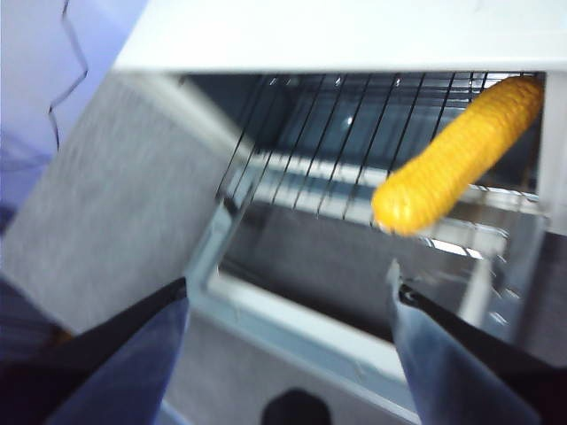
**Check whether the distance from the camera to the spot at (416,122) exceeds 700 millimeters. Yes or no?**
no

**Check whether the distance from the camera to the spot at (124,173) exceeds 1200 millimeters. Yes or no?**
no

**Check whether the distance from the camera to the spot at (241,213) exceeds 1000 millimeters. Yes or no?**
no

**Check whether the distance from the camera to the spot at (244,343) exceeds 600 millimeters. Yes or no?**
no

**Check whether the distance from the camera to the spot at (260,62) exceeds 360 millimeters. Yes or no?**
no

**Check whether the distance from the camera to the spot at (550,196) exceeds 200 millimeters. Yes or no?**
yes

